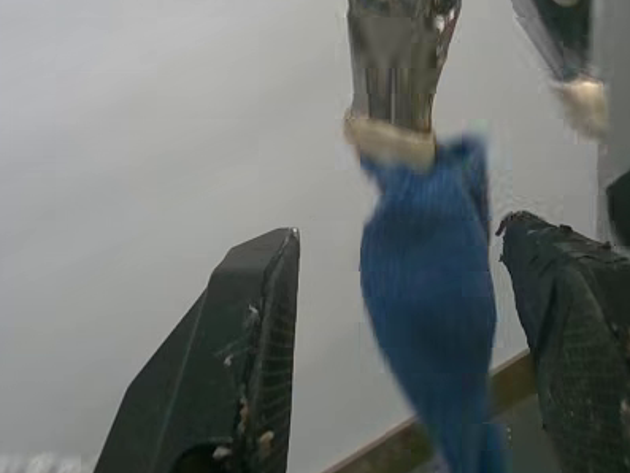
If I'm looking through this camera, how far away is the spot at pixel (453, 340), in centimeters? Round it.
It's about 13 cm away.
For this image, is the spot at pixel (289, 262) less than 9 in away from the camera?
Yep
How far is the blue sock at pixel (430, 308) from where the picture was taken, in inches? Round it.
Depth: 5 in.
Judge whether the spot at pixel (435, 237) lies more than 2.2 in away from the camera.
Yep
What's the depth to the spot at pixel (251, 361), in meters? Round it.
Depth: 0.07 m.
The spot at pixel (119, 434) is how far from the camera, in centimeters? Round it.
It's about 6 cm away.
